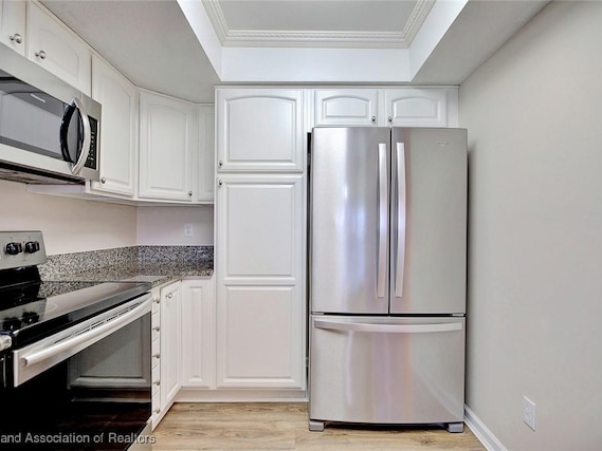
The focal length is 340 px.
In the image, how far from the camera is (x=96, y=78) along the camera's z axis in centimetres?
176

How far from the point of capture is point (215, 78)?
6.98ft

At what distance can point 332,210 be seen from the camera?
194cm

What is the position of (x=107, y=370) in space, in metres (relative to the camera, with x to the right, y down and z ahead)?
(-0.79, 0.59, 1.39)

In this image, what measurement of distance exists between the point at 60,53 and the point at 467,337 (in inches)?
102

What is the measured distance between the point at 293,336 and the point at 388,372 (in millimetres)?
614

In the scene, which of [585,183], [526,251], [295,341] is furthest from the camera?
[295,341]

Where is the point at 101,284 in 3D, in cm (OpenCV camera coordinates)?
(-94, 28, 161)

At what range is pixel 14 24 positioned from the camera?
1263mm

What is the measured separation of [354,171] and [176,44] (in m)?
1.14

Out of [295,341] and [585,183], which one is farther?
[295,341]

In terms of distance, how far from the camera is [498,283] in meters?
1.76

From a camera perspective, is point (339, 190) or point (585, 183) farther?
point (339, 190)

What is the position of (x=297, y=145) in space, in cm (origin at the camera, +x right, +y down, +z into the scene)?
(-2, -52, 219)

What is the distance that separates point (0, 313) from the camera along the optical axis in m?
1.09

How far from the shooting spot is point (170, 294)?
1.98m

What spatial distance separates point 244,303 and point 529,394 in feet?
5.12

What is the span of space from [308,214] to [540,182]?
4.04 ft

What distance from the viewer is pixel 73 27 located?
157 cm

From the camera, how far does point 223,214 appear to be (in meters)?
2.19

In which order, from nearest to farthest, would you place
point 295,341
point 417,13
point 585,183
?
1. point 585,183
2. point 417,13
3. point 295,341

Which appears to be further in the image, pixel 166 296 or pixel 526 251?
pixel 166 296

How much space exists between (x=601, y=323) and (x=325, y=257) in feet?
3.91
